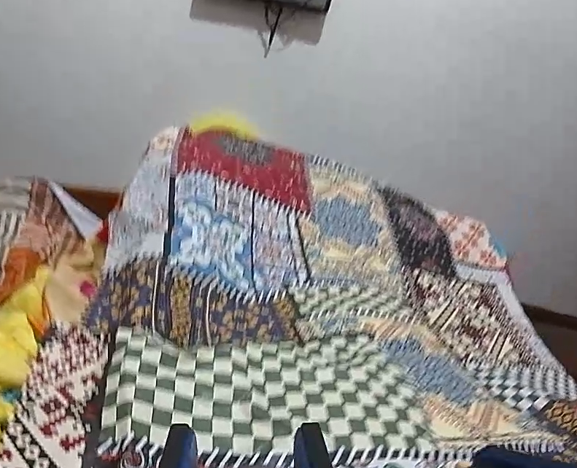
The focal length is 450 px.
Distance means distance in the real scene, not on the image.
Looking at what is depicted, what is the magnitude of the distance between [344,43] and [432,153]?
1.687ft

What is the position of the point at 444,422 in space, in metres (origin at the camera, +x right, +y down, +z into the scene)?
(0.138, 0.156, 0.346)

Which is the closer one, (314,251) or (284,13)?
(314,251)

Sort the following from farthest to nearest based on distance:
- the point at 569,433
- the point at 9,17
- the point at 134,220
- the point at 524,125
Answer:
the point at 524,125 → the point at 9,17 → the point at 134,220 → the point at 569,433

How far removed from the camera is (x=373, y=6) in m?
1.342

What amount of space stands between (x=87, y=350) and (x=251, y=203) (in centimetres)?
40.3

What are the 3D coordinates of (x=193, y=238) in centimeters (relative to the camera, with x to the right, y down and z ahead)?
(-12.2, 0.4, 57.3)

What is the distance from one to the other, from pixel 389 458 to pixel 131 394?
19.3cm

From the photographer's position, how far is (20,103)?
52.40 inches

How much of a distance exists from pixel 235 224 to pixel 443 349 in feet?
1.104

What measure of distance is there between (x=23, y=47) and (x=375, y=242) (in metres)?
1.321

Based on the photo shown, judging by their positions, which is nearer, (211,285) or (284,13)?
(211,285)

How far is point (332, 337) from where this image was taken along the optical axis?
1.558 feet

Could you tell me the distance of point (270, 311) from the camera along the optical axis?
55.0cm

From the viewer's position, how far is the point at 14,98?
1.318m

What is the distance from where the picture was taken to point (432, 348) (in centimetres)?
50.5

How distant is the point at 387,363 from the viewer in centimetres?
40.9

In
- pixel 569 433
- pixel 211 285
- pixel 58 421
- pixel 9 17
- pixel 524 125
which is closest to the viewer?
pixel 58 421

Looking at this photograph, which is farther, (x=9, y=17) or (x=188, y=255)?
(x=9, y=17)

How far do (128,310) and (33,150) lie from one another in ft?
4.165

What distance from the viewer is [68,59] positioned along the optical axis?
1.299 meters

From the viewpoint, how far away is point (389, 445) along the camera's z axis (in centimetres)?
30.1

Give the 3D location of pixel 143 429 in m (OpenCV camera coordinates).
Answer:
(-0.097, 0.128, 0.266)
